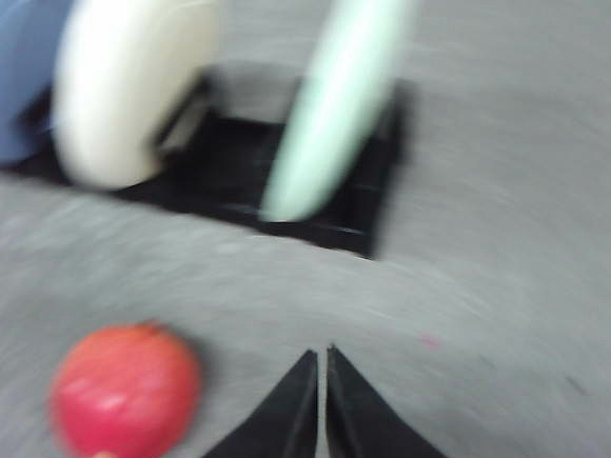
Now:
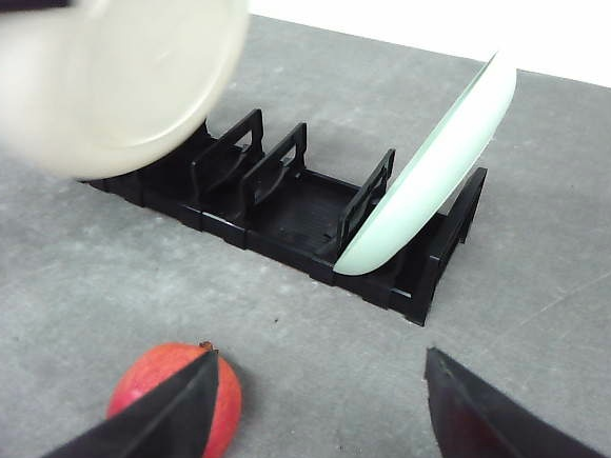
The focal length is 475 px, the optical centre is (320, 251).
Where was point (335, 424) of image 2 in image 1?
hidden
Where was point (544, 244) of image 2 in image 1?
[486, 151]
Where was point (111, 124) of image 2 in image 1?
moved
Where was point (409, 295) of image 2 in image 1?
[353, 230]
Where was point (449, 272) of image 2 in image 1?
[393, 198]
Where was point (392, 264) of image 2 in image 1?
[335, 203]
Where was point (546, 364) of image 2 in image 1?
[500, 274]
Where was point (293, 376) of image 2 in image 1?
[248, 336]
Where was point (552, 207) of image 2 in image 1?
[491, 111]
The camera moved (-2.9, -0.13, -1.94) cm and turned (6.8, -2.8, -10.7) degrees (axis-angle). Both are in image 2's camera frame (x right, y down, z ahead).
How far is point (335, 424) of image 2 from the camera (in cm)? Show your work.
Match in image 1: hidden, so can't triangulate
Estimated depth: about 32.7 cm
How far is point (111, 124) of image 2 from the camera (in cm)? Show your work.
Match in image 1: it moved, so can't triangulate
Estimated depth: about 30.0 cm
